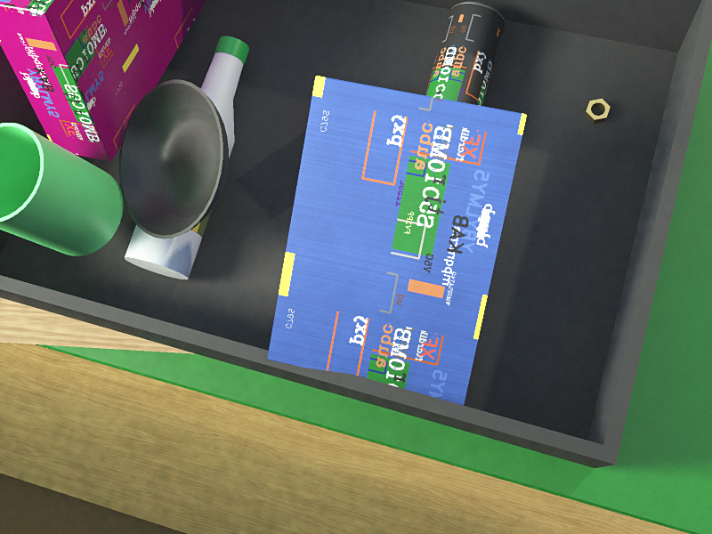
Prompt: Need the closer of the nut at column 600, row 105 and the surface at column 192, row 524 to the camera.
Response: The nut at column 600, row 105

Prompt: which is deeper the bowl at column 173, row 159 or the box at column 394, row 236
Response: The bowl

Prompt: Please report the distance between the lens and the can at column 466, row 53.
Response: 78.2 cm

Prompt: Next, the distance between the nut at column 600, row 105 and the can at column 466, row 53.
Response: 13.4 cm

